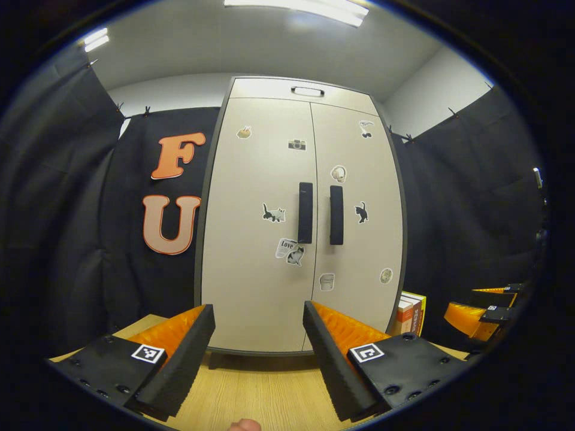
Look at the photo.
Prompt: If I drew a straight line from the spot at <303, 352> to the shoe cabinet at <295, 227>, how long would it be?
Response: about 15.6 in

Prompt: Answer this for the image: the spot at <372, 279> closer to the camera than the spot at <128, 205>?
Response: yes

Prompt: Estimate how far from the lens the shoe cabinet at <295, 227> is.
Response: about 16.7 in

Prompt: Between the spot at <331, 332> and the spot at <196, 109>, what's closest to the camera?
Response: the spot at <331, 332>

